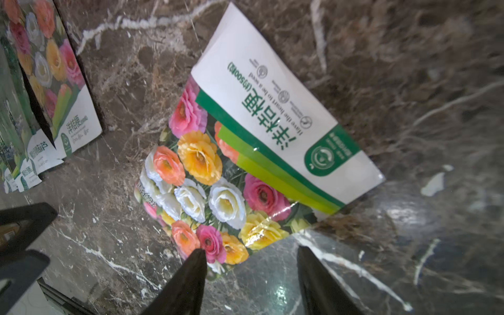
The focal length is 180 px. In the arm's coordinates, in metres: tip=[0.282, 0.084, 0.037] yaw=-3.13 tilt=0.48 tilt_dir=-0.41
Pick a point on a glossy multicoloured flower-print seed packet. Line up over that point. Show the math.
Glossy multicoloured flower-print seed packet: at (254, 163)
Spot straight below the gripper: (268, 228)
Error right in the picture ≈ -0.012 m
Error up in the picture ≈ 0.040 m
Picture right, in the arm's axes = (cos(yaw), sin(yaw)) = (cos(-3.13), sin(-3.13)) = (-1.000, -0.012)
Picture up, in the arm's axes = (-sin(yaw), cos(yaw)) = (0.012, -1.000)
Move = error right * picture right + error up * picture up = -0.012 * (-1.000, -0.012) + 0.040 * (0.012, -1.000) = (0.012, -0.040) m
Goal = tip + move = (0.282, 0.084) + (0.012, -0.040) = (0.294, 0.044) m
Length of the move = sqrt(0.012^2 + (-0.040)^2) = 0.042 m
Lined up before moving (within 0.02 m)? 0.042 >= 0.02, so no
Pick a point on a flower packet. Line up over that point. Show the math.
Flower packet: at (58, 74)
Spot straight below the gripper: (268, 228)
Error right in the picture ≈ -0.238 m
Error up in the picture ≈ 0.101 m
Picture right, in the arm's axes = (cos(yaw), sin(yaw)) = (cos(-3.13), sin(-3.13)) = (-1.000, -0.012)
Picture up, in the arm's axes = (-sin(yaw), cos(yaw)) = (0.012, -1.000)
Move = error right * picture right + error up * picture up = -0.238 * (-1.000, -0.012) + 0.101 * (0.012, -1.000) = (0.239, -0.098) m
Goal = tip + move = (0.282, 0.084) + (0.239, -0.098) = (0.521, -0.014) m
Length of the move = sqrt(0.239^2 + (-0.098)^2) = 0.258 m
Lined up before moving (within 0.02 m)? 0.258 >= 0.02, so no
